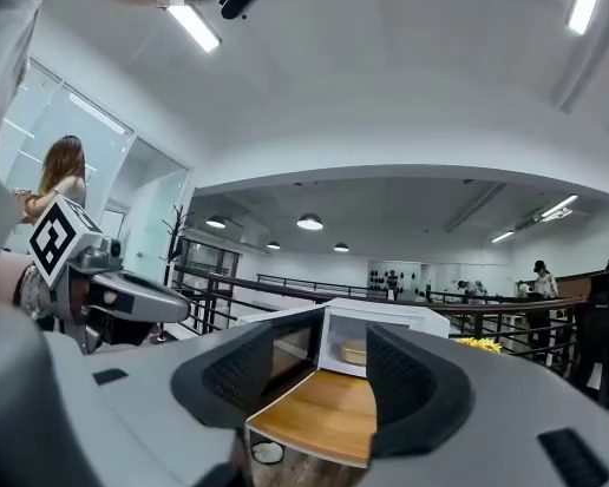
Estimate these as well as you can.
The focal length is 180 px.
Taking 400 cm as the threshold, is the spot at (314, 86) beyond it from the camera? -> no
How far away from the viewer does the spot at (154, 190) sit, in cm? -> 224.1 cm
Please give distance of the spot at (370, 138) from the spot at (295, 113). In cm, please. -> 114.1 cm
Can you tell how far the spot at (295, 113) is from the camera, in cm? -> 207.0 cm
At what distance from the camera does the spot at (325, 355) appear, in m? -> 0.600 m
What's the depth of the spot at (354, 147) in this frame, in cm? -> 162.2 cm
